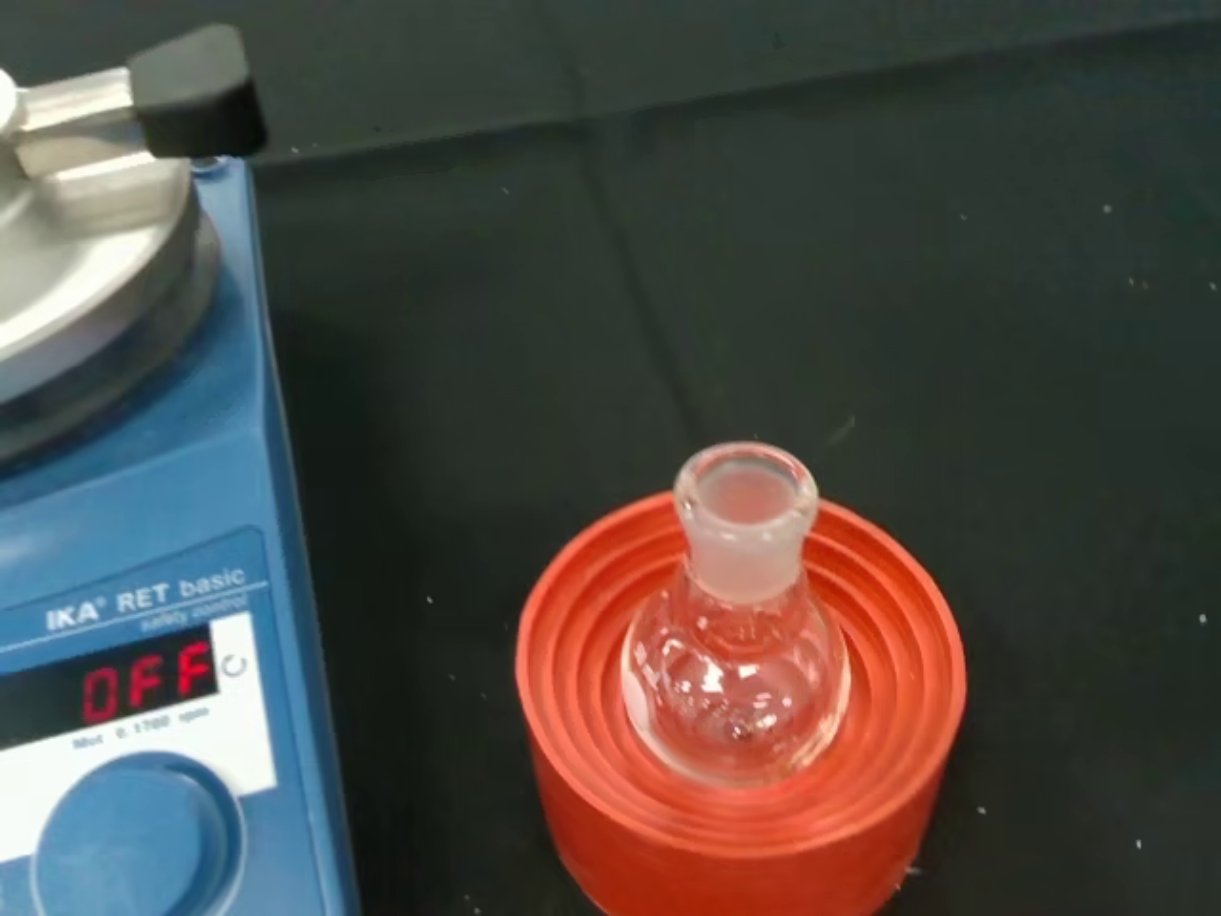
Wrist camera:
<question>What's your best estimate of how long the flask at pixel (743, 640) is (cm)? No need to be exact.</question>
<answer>7 cm.</answer>
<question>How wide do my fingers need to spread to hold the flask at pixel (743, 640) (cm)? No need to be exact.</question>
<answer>4 cm.</answer>
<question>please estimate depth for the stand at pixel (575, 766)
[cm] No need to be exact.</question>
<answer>23 cm.</answer>
